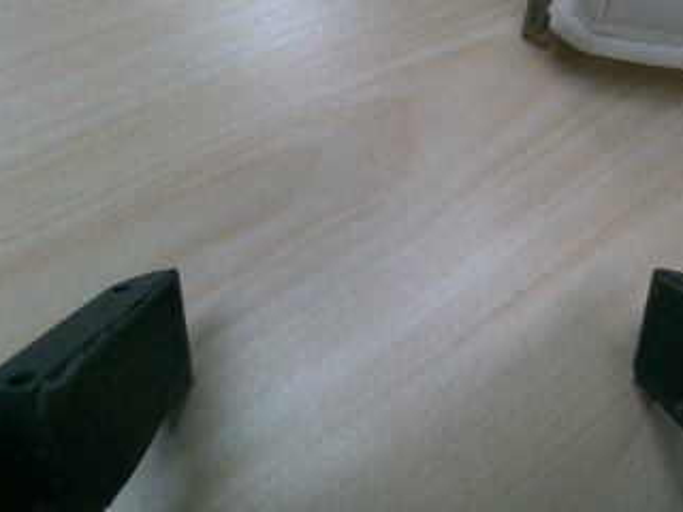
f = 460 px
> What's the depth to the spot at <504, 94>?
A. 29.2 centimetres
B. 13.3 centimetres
B. 13.3 centimetres
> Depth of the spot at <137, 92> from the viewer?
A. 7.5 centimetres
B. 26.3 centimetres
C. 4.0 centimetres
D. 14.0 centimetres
D. 14.0 centimetres
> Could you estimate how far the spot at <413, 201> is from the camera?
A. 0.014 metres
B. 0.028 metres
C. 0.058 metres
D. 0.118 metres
D. 0.118 metres
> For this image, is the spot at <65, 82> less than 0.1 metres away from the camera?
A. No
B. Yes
A. No
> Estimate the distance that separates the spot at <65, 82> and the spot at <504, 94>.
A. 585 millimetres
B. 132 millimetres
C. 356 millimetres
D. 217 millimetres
B. 132 millimetres
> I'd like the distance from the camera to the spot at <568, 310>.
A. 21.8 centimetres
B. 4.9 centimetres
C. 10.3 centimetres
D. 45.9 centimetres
C. 10.3 centimetres
